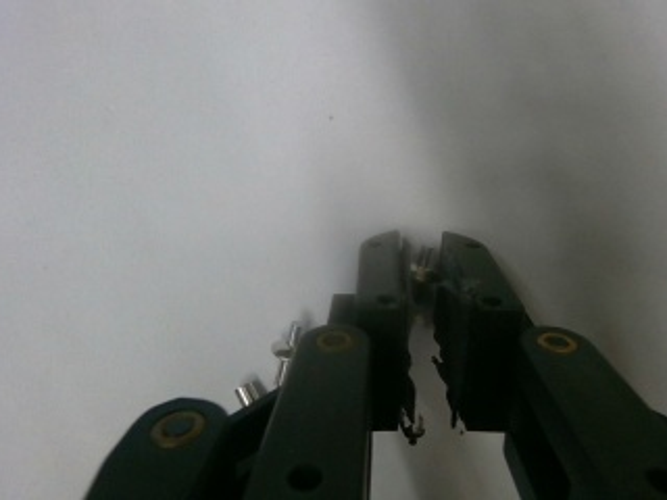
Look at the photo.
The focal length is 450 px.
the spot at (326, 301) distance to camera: 0.113 m
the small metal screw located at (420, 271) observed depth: 0.093 m
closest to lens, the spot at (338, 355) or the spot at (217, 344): the spot at (338, 355)
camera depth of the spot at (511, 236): 0.107 m
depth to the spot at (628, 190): 0.103 m
